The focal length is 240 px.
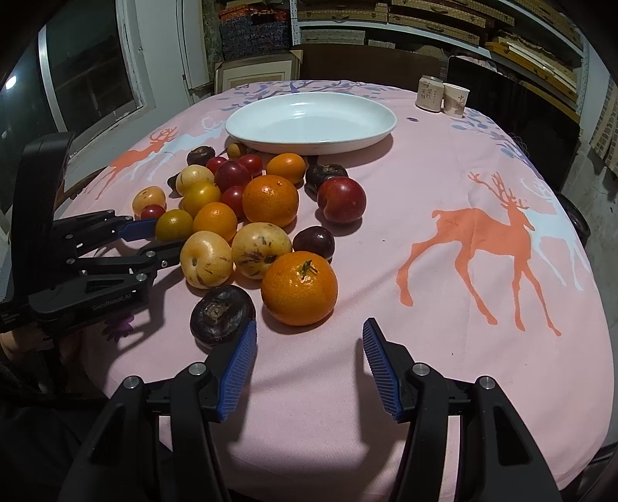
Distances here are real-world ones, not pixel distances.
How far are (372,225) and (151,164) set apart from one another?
346 millimetres

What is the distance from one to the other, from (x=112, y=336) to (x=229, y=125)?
307 mm

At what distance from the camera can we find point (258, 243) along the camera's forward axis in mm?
148

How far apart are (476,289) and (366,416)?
12.9 centimetres

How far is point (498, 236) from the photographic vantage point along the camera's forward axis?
0.190 metres

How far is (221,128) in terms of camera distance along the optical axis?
0.375 metres

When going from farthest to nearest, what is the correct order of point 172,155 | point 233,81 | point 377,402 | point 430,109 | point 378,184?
point 233,81 → point 430,109 → point 172,155 → point 378,184 → point 377,402

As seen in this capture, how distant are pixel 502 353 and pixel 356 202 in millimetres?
163

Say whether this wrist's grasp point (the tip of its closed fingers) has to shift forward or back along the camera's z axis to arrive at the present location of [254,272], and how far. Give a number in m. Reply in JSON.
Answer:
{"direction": "forward", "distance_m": 0.025}

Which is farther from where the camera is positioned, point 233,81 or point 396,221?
point 233,81

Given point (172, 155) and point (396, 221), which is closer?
point (396, 221)

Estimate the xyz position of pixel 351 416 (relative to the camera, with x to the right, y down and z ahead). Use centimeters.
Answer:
(2.2, 8.2, 10.7)

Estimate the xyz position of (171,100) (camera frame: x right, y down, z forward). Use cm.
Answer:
(-90.2, -105.7, 106.9)

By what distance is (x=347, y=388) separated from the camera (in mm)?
118

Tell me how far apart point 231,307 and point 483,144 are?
0.493 m

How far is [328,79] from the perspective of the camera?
1.125 meters

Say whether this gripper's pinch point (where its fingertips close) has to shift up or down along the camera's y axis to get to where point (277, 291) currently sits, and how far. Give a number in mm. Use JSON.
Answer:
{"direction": "up", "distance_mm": 21}

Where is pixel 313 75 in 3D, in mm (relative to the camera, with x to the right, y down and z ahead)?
(19, -1152, 1121)

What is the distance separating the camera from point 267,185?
0.179m

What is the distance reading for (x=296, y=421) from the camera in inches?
4.18

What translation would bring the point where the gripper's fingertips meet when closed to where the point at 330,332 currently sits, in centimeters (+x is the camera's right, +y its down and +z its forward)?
(1.1, 0.6, 1.1)

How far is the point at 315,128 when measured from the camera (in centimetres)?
32.3

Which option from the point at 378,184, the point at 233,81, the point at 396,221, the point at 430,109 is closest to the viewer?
the point at 396,221

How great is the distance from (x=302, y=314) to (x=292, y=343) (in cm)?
2.2

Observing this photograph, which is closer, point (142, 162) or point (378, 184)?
point (378, 184)

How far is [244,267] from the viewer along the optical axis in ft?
0.498

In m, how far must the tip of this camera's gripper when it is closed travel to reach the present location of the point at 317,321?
0.009
